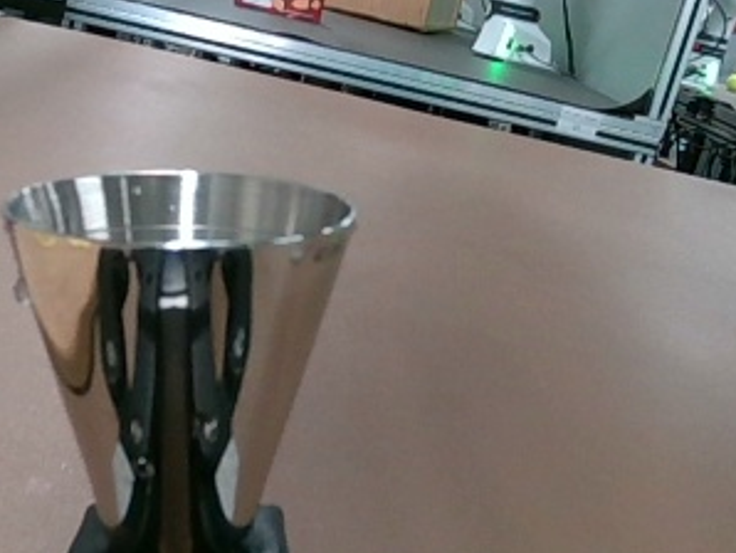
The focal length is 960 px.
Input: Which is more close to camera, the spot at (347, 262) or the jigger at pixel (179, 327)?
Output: jigger at pixel (179, 327)
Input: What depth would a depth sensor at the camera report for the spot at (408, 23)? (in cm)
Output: 271.3
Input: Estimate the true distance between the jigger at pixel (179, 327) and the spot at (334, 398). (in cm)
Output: 31.3
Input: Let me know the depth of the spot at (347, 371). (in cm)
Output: 44.7
